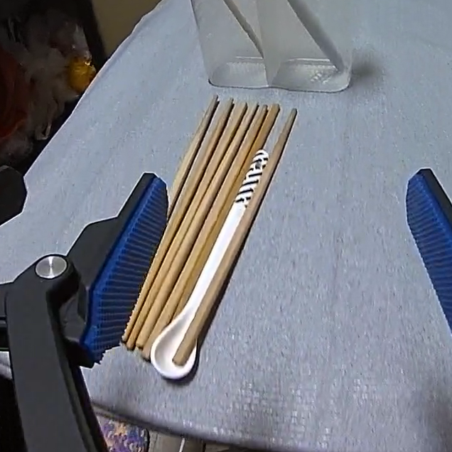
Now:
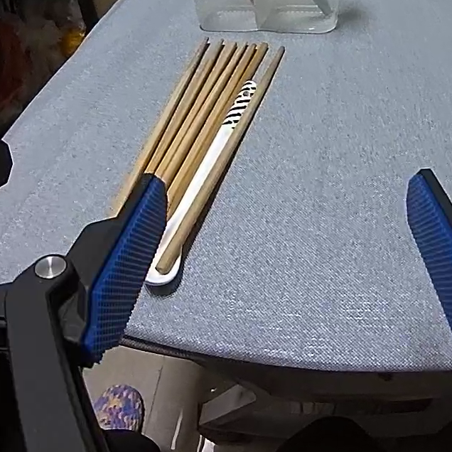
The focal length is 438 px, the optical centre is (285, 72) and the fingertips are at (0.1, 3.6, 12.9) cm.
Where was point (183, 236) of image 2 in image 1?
[198, 324]
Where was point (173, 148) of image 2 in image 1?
[183, 228]
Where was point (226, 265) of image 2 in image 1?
[241, 355]
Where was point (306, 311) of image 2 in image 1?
[320, 403]
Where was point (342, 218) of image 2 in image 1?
[356, 308]
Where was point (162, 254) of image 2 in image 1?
[178, 344]
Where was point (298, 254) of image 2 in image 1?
[312, 346]
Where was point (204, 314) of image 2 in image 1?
[220, 405]
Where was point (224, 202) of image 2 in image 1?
[238, 288]
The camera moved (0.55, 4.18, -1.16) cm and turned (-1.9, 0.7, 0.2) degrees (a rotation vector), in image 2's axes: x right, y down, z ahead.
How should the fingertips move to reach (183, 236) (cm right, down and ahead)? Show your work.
Same point in image 1: (198, 324)
Lens distortion: too large to triangulate
Depth ≈ 21.2 cm
Right of the camera ≈ -5.3 cm
Down from the camera ≈ 8.5 cm
Offset = (right, down, depth) - fingertips = (-5.3, 8.5, 21.2) - (0.1, 3.6, 12.9) = (-5.4, 4.9, 8.3) cm
Is that point where the fingertips would close? no
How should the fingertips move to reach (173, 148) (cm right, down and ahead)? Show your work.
Same point in image 1: (183, 228)
Lens distortion: too large to triangulate
Depth ≈ 28.3 cm
Right of the camera ≈ -7.5 cm
Down from the camera ≈ 5.0 cm
Offset = (right, down, depth) - fingertips = (-7.5, 5.0, 28.3) - (0.1, 3.6, 12.9) = (-7.6, 1.4, 15.4) cm
Is that point where the fingertips would close? no
